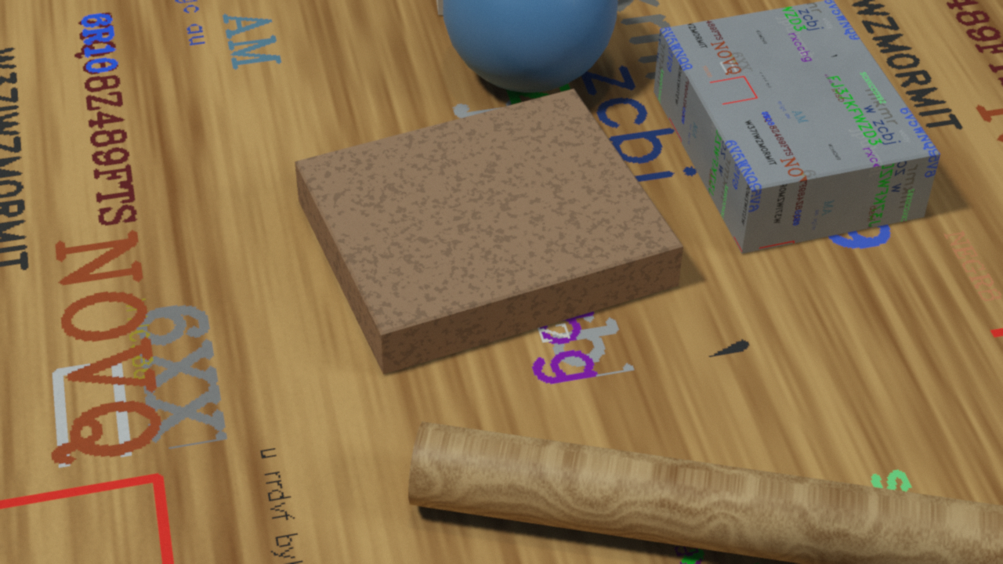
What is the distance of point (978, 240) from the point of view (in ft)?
1.947

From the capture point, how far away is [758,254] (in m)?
0.587

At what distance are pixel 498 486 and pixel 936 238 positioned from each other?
7.72 inches

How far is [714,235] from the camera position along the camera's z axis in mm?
593

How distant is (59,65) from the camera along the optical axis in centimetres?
65.3

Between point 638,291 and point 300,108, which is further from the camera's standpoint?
point 300,108

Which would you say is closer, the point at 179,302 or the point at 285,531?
the point at 285,531

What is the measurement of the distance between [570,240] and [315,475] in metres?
0.115

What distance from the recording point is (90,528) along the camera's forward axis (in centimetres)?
50.4

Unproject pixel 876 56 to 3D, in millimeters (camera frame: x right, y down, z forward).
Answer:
(144, -87, 663)

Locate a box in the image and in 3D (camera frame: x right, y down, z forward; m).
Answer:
(793,125), at (0.099, -0.053, 0.587)

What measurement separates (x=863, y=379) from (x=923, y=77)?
0.519 ft

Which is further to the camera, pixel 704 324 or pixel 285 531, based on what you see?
pixel 704 324

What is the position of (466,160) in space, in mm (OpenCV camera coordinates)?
(-12, -41, 588)

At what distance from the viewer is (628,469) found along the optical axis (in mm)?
490

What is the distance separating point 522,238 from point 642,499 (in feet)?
0.368

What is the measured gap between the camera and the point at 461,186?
58.0cm

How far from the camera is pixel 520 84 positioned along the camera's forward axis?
62.1 centimetres
